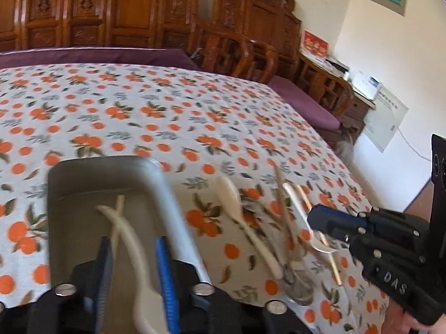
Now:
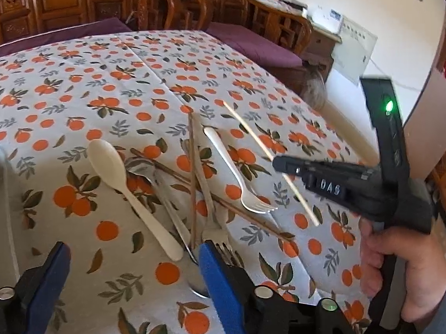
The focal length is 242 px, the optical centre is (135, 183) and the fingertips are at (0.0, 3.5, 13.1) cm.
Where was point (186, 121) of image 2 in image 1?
[272, 172]
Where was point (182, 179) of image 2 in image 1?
[276, 219]
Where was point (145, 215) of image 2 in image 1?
[259, 243]
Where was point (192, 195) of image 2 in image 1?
[284, 233]
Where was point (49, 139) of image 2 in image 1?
[170, 164]
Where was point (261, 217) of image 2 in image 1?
[322, 255]
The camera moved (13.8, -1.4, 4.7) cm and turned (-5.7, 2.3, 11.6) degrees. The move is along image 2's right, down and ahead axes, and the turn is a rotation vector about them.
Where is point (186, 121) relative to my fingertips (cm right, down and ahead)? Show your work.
Match in image 1: (272, 172)
Lens distortion: too large to triangulate
Estimated depth ≈ 32.8 cm
Right of the camera ≈ 7.2 cm
Down from the camera ≈ -8.9 cm
From the fingertips = (right, down, depth) - fingertips = (7.2, -8.9, 32.8) - (0.0, 3.5, 13.1) = (7.2, -12.4, 19.7) cm
Between the fingers? no
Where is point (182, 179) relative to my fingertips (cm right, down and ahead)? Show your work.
Match in image 1: (276, 219)
Lens distortion: too large to triangulate
Estimated depth ≈ 25.9 cm
Right of the camera ≈ 5.2 cm
Down from the camera ≈ -0.5 cm
From the fingertips = (right, down, depth) - fingertips = (5.2, -0.5, 25.9) - (0.0, 3.5, 13.1) = (5.2, -4.0, 12.8) cm
Between the fingers? no
